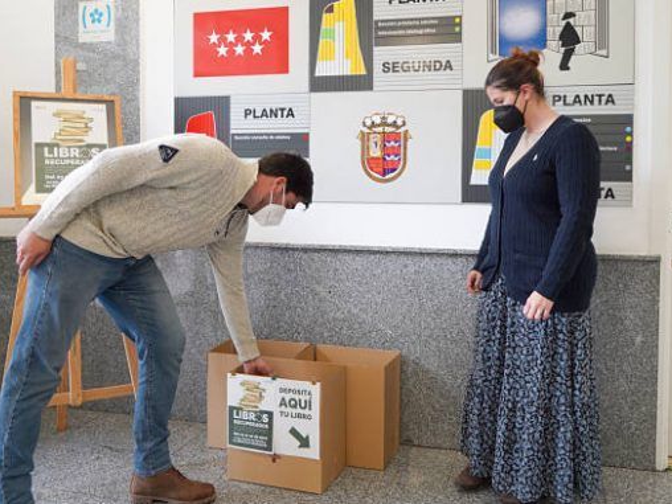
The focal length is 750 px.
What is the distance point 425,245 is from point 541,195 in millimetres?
652

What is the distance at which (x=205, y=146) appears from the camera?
1888 mm

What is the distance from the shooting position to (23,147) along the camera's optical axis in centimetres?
250

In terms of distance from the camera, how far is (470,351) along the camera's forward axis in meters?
2.62

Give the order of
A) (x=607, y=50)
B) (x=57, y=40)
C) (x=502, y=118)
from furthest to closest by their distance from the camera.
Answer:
(x=57, y=40) > (x=607, y=50) > (x=502, y=118)

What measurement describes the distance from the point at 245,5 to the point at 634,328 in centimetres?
175

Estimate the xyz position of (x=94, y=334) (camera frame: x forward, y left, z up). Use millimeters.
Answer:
(2967, 968, -329)

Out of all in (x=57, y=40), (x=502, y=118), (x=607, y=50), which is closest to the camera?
(x=502, y=118)

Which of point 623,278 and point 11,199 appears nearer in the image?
point 623,278

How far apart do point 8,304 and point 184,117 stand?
41.2 inches

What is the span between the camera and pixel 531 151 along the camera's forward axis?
2046mm

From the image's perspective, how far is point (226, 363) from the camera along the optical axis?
2483 millimetres

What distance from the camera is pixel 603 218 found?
2.47 m

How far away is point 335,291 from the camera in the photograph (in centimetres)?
273

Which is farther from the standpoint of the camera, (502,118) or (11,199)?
(11,199)

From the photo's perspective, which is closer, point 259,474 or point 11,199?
point 259,474

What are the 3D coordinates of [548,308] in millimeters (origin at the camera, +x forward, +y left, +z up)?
(1960, -545, -146)

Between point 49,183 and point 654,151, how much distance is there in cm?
200

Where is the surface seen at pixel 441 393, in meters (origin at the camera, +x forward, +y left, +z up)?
(2.66, -0.37, -0.50)

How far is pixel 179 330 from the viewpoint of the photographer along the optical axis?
2.13m

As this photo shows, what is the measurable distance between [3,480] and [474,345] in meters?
1.50

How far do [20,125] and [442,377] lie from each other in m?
1.69

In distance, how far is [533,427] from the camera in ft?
6.78
